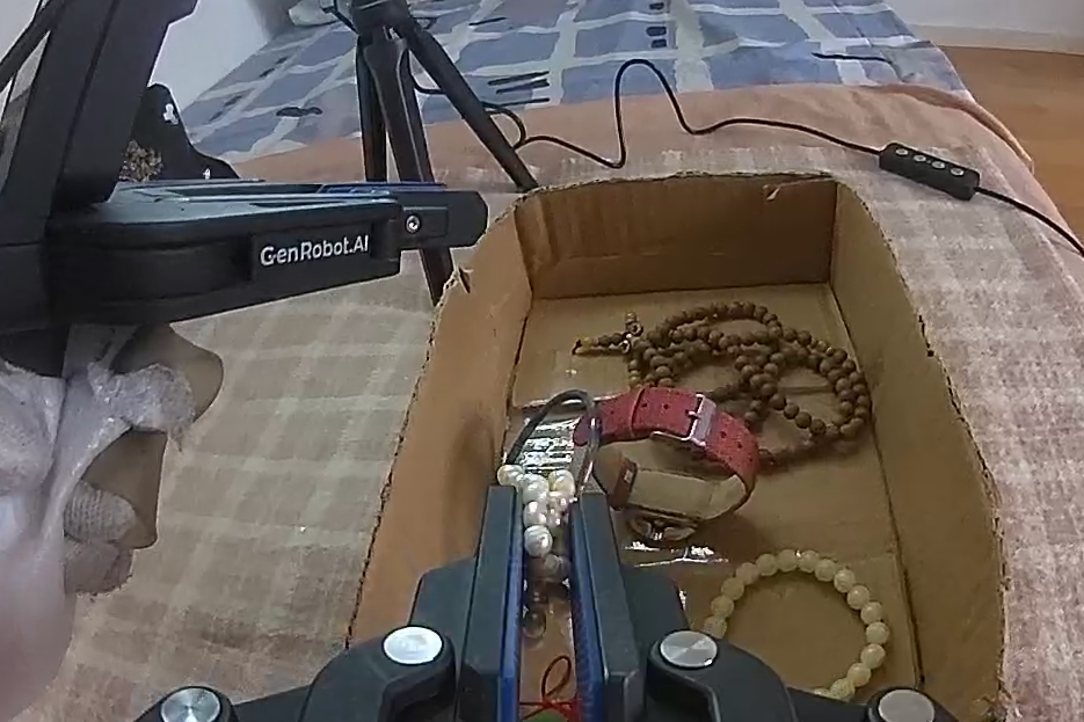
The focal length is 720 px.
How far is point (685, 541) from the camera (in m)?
0.246
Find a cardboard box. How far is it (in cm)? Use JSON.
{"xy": [904, 508], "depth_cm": 22.3}
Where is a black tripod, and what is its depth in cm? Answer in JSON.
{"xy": [388, 31], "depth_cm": 36.5}
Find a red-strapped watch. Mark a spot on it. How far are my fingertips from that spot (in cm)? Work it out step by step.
Where the fingertips would meet: pixel (537, 518), depth ≈ 12.9 cm
Red-strapped watch: pixel (640, 414), depth ≈ 22.6 cm
Ahead = object depth - fingertip depth = 22.6 - 12.9 = 9.7 cm
Right of the fingertips ≈ 3.4 cm
Down from the fingertips ≈ -0.7 cm
Straight-line distance = √(ahead² + right² + down²) = √(9.7² + 3.4² + (-0.7)²) = 10.3 cm
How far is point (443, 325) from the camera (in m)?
0.276
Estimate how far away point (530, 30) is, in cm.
85.5
